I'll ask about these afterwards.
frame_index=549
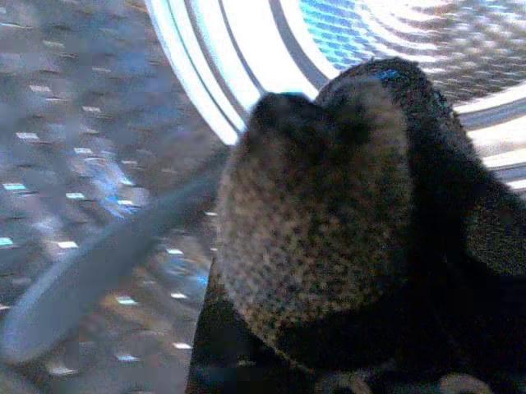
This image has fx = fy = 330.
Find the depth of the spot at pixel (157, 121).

36.8 centimetres

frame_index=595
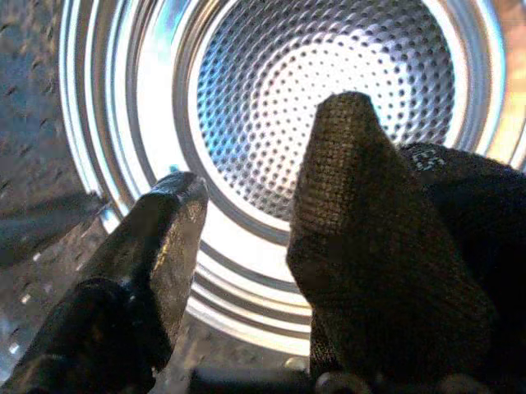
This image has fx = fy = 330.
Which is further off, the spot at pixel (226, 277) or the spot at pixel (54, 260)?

The spot at pixel (226, 277)

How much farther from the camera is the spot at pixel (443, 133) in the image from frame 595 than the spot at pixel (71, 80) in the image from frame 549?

8.3 centimetres

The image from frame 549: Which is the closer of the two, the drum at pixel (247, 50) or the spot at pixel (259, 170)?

The spot at pixel (259, 170)

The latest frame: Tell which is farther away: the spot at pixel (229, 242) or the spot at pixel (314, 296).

The spot at pixel (229, 242)

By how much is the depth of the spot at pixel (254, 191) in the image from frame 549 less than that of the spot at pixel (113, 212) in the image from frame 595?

35.0 centimetres

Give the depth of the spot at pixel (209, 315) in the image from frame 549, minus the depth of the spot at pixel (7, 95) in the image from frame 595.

-29.6 centimetres

